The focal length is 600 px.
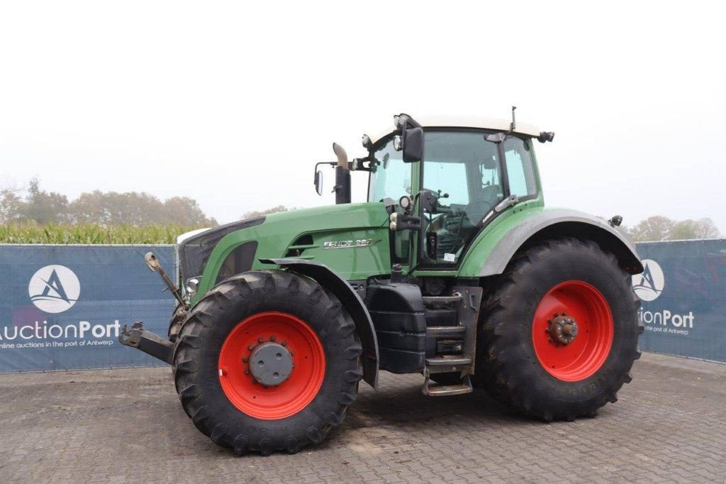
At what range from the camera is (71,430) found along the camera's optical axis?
207 inches

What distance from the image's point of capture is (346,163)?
20.7 feet

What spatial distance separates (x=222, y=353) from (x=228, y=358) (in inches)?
3.7

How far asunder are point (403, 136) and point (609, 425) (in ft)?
9.84

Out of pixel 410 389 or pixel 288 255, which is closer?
pixel 288 255

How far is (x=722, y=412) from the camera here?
18.0ft

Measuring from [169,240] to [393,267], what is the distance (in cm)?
1199

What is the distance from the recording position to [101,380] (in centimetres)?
765

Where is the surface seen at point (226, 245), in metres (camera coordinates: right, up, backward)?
(-1.17, -0.03, -5.15)

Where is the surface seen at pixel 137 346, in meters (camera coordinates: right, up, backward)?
(-1.84, -0.85, -4.88)

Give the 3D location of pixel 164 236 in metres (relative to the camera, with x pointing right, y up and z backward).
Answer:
(-5.30, 0.14, -16.05)

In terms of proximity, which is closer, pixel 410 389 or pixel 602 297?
pixel 602 297

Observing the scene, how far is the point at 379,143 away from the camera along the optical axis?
6043 mm

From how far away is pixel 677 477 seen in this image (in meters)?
3.85

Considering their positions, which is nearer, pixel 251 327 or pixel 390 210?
pixel 251 327

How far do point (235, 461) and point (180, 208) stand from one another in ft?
117

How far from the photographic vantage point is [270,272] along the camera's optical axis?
4.55 metres

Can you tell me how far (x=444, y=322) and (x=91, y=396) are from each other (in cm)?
415

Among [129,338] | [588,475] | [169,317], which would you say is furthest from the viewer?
[169,317]

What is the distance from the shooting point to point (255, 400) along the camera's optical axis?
452 cm

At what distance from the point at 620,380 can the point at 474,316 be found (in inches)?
59.9

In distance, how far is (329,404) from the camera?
4.52 m

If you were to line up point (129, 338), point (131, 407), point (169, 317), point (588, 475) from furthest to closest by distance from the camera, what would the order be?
point (169, 317), point (131, 407), point (129, 338), point (588, 475)
